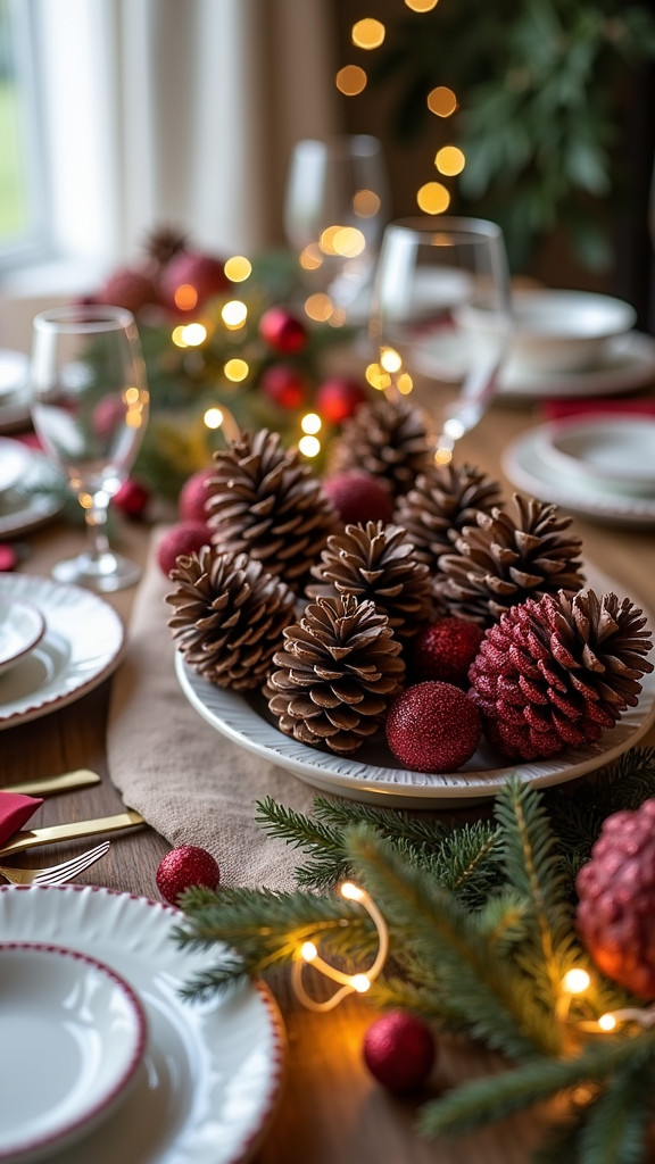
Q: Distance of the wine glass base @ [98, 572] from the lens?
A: 1259 mm
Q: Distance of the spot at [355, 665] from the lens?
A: 916 mm
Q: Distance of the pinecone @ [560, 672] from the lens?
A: 901 mm
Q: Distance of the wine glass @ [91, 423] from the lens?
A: 1203 mm
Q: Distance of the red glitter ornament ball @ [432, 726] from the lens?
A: 900 mm
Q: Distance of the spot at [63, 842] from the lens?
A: 928 mm
